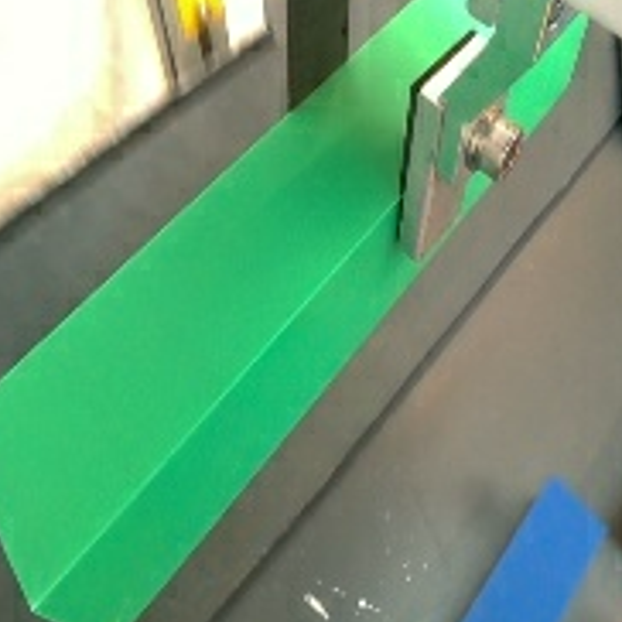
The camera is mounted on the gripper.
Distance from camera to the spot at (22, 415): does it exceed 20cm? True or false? false
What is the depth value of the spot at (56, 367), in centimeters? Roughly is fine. I'd estimate 13cm.
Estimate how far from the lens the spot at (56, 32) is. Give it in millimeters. 314mm from the camera.
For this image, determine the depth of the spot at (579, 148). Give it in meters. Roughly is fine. Its depth is about 0.48m.
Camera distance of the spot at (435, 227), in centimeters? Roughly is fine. Around 14cm.
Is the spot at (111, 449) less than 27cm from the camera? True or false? true
